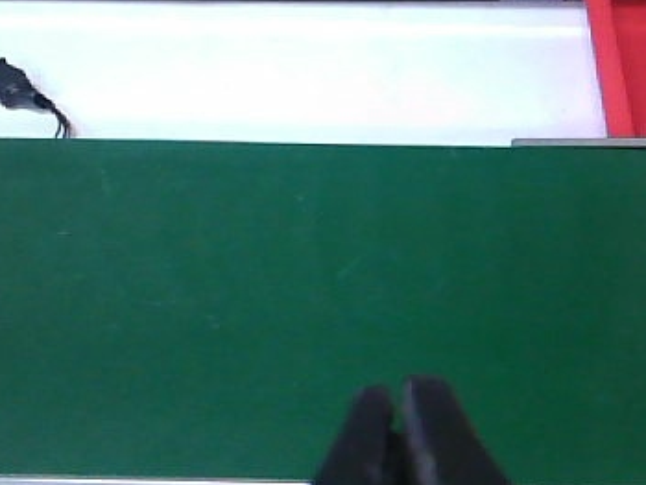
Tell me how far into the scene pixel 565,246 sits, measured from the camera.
0.352 m
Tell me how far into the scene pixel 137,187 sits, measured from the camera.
0.383 m
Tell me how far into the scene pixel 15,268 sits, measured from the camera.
0.365 m
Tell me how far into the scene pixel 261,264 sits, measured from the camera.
0.357 m
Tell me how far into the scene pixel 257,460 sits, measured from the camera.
0.312 m
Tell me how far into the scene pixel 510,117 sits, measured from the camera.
0.485 m
